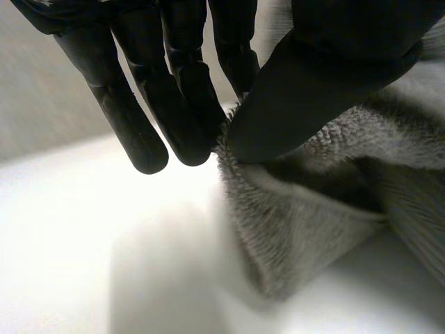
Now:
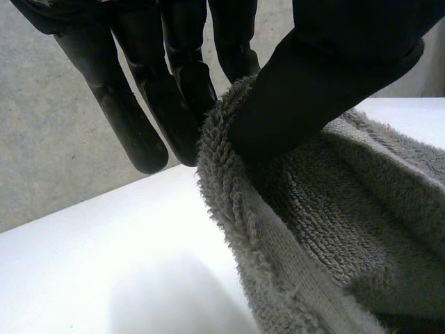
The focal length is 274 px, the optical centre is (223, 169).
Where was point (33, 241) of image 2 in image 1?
[62, 160]
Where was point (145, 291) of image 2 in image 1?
[149, 194]
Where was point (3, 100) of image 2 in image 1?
[41, 33]
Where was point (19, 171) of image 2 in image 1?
[53, 101]
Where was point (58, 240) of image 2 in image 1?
[83, 160]
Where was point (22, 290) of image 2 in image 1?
[53, 190]
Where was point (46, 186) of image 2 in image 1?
[75, 117]
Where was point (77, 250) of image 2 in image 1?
[98, 167]
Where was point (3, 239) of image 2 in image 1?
[39, 158]
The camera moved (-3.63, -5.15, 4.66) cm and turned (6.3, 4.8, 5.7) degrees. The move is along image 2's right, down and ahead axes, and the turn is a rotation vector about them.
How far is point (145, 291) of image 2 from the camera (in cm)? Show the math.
Same point in image 1: (149, 194)
Lens distortion: small
With the camera's turn undone = (149, 194) rotated by (-6.3, -4.8, -5.7) degrees = (127, 235)
Parallax in y = 235 - 291 = -56 px
Pixels from centre = 235 - 169 = 66 px
Depth = (focal length * move down - pixels from centre * move ahead) / parallax = (274 * (-5.15) - 66 * 4.66) / (-56) = (-1411.1 - 307.56) / (-56) = -1718.66 / (-56) = 30.7 cm
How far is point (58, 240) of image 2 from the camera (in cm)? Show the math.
Same point in image 1: (83, 160)
Lens distortion: small
With the camera's turn undone = (83, 160) rotated by (-6.3, -4.8, -5.7) degrees = (53, 206)
Parallax in y = 206 - 240 = -34 px
Pixels from centre = 206 - 169 = 37 px
Depth = (focal length * move down - pixels from centre * move ahead) / parallax = (274 * (-5.15) - 37 * 4.66) / (-34) = (-1411.1 - 172.42) / (-34) = -1583.52 / (-34) = 46.6 cm
